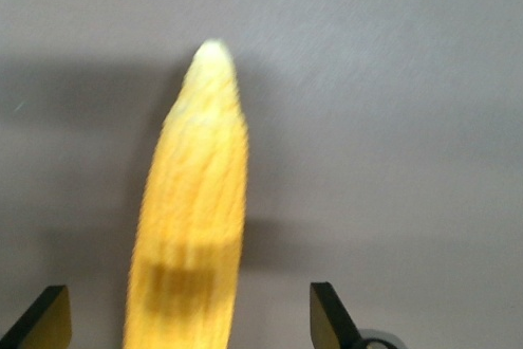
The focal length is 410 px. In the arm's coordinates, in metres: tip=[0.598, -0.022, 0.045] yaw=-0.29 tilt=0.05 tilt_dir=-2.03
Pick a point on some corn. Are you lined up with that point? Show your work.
Corn: pixel (190, 227)
Spot straight below the gripper: (191, 289)
Gap right in the image ≈ 0.001 m
Gap up in the image ≈ 0.026 m
Image right, in the arm's axes = (cos(yaw), sin(yaw)) = (cos(-0.29), sin(-0.29)) = (0.958, -0.286)
Image up, in the arm's axes = (-sin(yaw), cos(yaw)) = (0.286, 0.958)
Move = gap right × image right + gap up × image up = 0.001 × (0.958, -0.286) + 0.026 × (0.286, 0.958) = (0.008, 0.025) m
Target = tip + move = (0.598, -0.022) + (0.008, 0.025) = (0.606, 0.003) m
Distance to move = √(0.008² + 0.025²) = 0.026 m
Lined up (within 0.02 m)? 0.026 ≥ 0.02, so no
